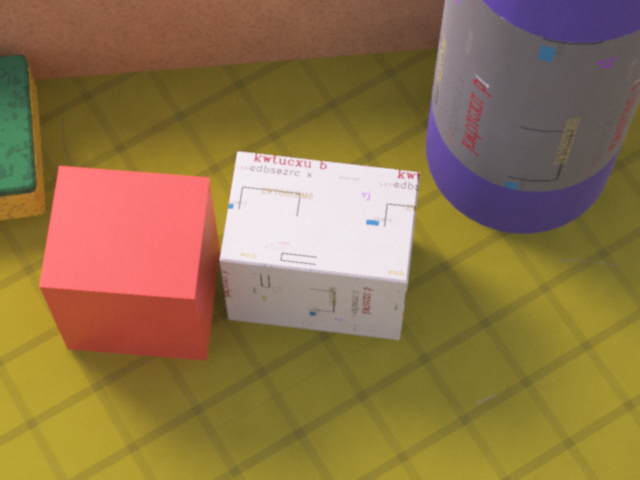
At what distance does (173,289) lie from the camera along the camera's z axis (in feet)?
1.786

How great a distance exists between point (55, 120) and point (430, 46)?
158 millimetres

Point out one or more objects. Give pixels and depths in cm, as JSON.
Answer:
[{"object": "block", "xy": [132, 262], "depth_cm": 54.8}]

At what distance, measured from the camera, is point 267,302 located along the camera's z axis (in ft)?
1.926

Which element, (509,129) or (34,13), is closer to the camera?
(509,129)

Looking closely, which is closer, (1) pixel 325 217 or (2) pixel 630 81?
(2) pixel 630 81

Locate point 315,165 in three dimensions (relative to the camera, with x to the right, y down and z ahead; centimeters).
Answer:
(-0.2, -2.7, 56.8)

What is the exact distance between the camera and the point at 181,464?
1.929 ft

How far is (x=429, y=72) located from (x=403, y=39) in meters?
0.018

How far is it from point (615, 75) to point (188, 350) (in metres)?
0.193

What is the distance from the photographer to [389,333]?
60.1 cm

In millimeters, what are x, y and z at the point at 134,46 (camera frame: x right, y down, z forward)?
(-75, -78, 634)

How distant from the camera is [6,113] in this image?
614 mm

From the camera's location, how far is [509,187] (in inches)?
23.14

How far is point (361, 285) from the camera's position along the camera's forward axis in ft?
1.834

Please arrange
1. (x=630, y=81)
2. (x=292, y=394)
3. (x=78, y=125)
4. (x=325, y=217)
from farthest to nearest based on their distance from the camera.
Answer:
(x=78, y=125)
(x=292, y=394)
(x=325, y=217)
(x=630, y=81)

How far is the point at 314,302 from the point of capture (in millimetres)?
581

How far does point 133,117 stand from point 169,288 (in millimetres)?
124
